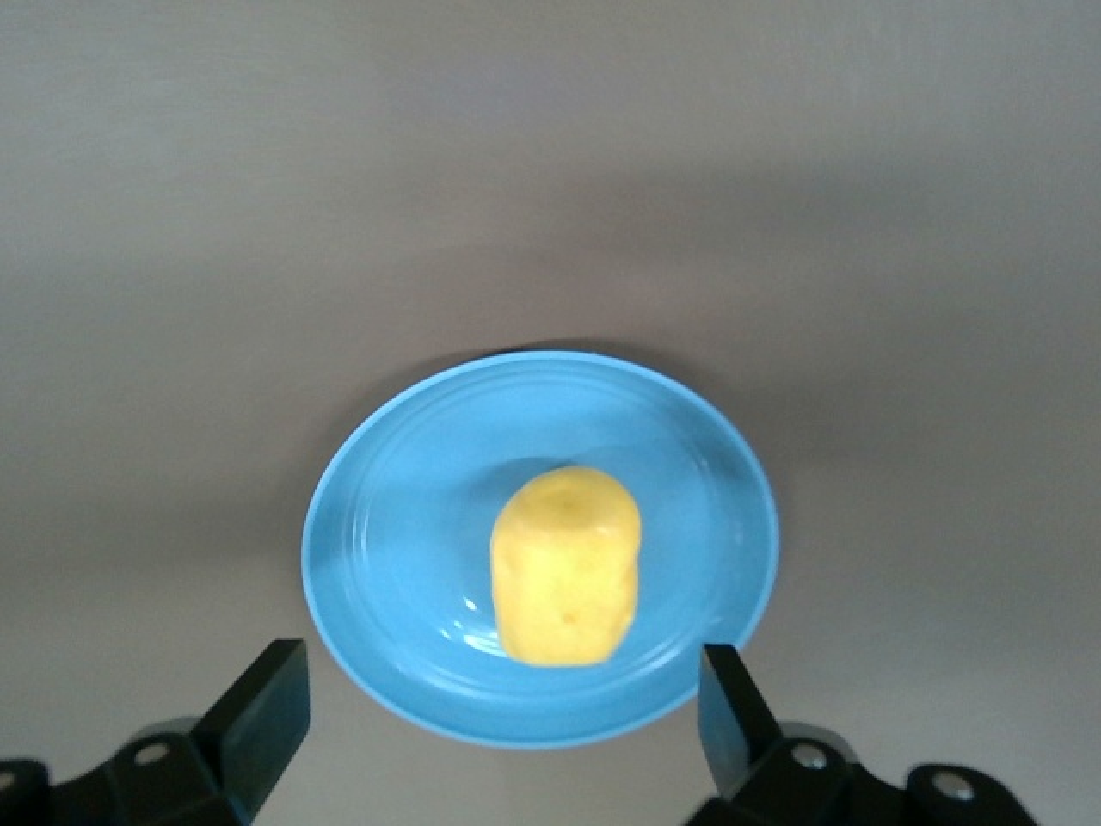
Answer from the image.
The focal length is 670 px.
Looking at the plate, how wide is it?
Options: 200 millimetres | 123 millimetres | 76 millimetres
200 millimetres

Estimate depth: the plate.
Options: 1100 millimetres | 2168 millimetres | 558 millimetres | 283 millimetres
283 millimetres

